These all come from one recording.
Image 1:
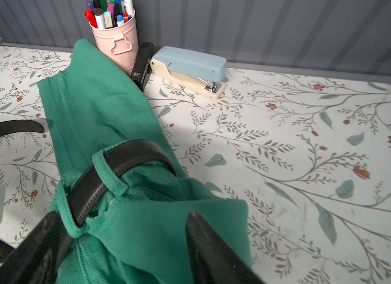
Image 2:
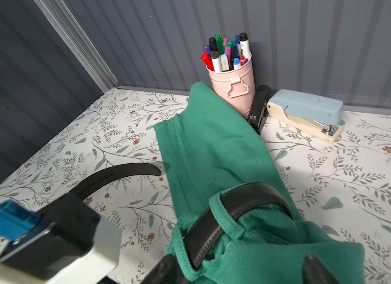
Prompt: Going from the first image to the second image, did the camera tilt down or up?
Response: Up.

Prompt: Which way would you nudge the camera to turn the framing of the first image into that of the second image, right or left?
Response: Left.

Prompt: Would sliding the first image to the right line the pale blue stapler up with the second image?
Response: Yes.

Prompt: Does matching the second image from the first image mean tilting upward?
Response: Yes.

